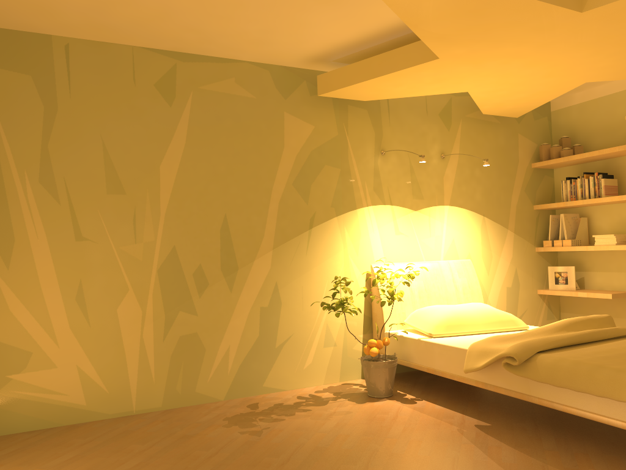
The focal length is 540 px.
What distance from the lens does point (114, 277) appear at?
3458 millimetres

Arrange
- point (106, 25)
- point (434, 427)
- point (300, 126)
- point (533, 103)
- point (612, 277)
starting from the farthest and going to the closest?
point (612, 277) > point (533, 103) > point (300, 126) > point (106, 25) > point (434, 427)

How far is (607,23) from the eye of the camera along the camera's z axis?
2.86m

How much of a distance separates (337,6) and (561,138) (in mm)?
2992

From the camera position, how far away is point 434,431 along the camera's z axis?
2.97m

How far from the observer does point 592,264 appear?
4.94 meters

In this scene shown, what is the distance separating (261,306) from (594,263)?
312 centimetres

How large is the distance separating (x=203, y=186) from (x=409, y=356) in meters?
1.87

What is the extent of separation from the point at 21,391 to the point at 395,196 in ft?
9.76

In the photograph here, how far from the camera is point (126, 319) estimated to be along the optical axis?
11.4 ft

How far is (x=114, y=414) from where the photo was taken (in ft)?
11.2

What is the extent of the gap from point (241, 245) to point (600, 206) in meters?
3.27

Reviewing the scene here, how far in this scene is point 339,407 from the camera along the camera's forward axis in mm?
3490

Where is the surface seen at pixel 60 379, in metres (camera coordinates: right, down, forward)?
(-1.53, 0.88, 3.30)

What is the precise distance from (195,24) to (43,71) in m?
0.98

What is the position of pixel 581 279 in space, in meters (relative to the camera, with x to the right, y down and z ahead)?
(2.50, 0.41, 5.05)

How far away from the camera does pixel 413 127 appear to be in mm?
4569

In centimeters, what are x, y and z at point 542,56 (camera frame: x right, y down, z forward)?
(141, -109, 333)

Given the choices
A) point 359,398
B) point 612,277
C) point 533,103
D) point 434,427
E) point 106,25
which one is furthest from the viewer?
point 612,277

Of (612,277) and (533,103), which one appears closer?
(533,103)

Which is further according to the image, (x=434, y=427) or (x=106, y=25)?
(x=106, y=25)

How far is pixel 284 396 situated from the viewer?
149 inches

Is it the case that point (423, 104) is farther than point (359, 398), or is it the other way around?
point (423, 104)
